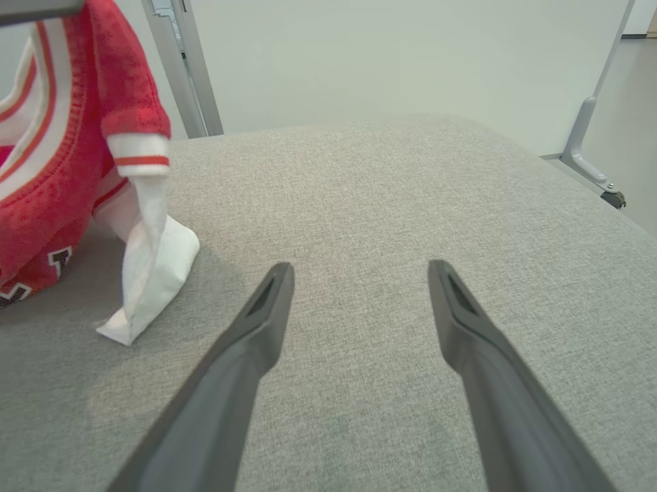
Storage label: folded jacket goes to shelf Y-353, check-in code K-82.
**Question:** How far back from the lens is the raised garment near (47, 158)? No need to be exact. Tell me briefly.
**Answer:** Close to 0.16m.

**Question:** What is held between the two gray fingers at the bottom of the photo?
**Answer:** Nothing

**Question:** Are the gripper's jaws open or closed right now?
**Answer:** Open

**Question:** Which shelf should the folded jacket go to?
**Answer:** The folded jacket should go to shelf Y-353.

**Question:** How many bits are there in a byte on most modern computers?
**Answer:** Eight bits

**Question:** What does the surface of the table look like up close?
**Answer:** It is gray with a fine, speckled texture.

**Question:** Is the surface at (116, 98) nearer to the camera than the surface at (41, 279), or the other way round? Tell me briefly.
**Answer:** Closer: the surface at (116, 98)

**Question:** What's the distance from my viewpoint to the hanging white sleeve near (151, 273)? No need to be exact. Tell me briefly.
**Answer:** 0.18m from the camera.

